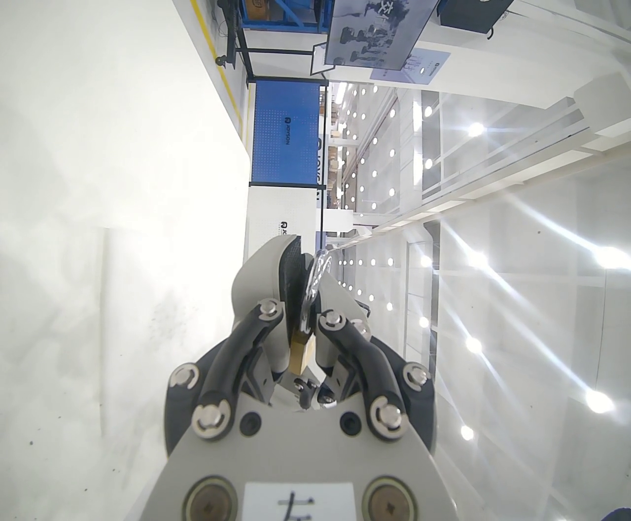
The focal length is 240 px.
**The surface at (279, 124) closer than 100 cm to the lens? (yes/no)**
No

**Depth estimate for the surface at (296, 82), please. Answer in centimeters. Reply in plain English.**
Looking through the camera, the surface at (296, 82) is about 333.6 cm away.

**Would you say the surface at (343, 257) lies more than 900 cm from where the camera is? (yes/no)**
No

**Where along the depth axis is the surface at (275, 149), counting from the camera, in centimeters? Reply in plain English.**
Measured from the camera, the surface at (275, 149) is 335.6 cm away.

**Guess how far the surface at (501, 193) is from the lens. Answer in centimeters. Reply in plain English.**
Along the camera's viewing axis, the surface at (501, 193) is 372.6 cm out.

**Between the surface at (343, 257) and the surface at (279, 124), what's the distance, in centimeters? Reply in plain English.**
From the surface at (343, 257) to the surface at (279, 124) it is 421.5 cm.

